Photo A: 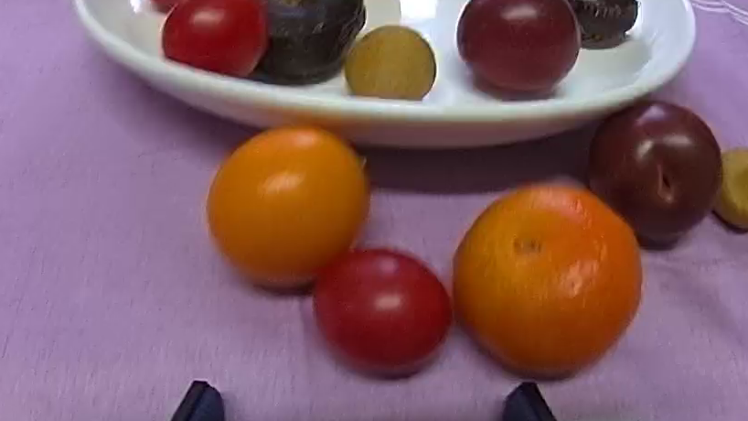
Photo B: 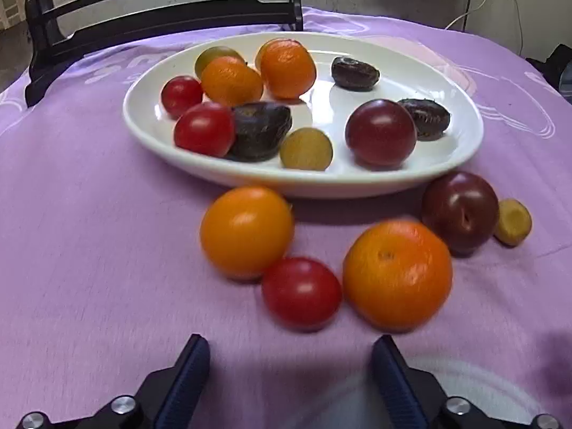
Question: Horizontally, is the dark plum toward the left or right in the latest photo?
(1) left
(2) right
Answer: (2) right

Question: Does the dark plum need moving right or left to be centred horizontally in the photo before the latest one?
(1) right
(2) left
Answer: (2) left

